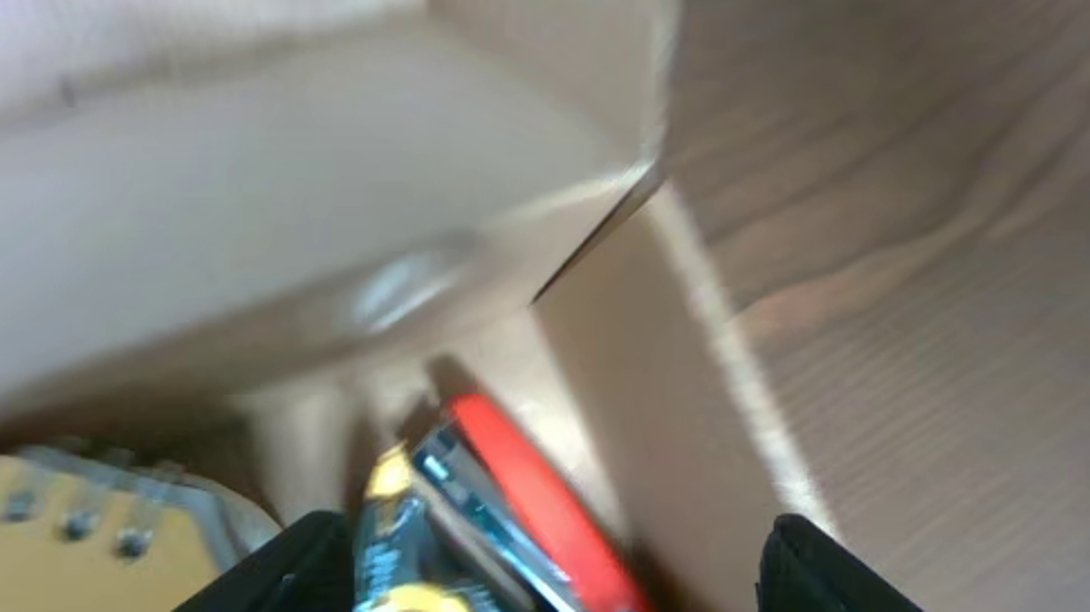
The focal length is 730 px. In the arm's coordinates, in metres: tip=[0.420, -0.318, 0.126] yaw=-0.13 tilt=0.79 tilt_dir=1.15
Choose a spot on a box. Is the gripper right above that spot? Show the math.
Box: at (245, 140)
Where the gripper would land: (436, 534)
Gap right in the picture ≈ -0.054 m
Gap up in the picture ≈ 0.087 m
Picture right, in the arm's axes = (cos(yaw), sin(yaw)) = (cos(-0.13), sin(-0.13)) = (0.992, -0.130)
Picture up, in the arm's axes = (-sin(yaw), cos(yaw)) = (0.130, 0.992)
Move = gap right * picture right + gap up * picture up = -0.054 * (0.992, -0.130) + 0.087 * (0.130, 0.992) = (-0.042, 0.093) m
Goal = tip + move = (0.420, -0.318) + (-0.042, 0.093) = (0.378, -0.225) m
Distance to move = sqrt((-0.042)^2 + 0.093^2) = 0.102 m
Lined up (within 0.02 m)? 0.102 >= 0.02, so no
